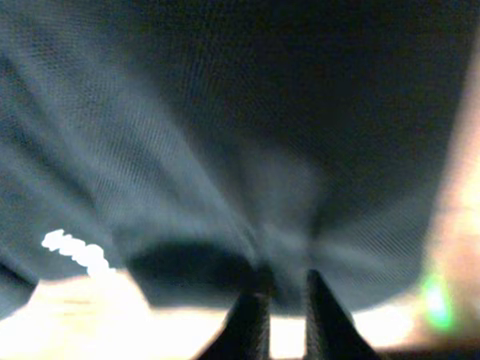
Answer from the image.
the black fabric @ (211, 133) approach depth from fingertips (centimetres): 4
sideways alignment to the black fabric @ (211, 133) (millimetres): 27 left
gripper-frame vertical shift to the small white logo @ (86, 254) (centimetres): 4 down
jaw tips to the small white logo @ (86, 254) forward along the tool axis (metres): 0.08
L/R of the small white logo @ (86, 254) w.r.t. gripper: left
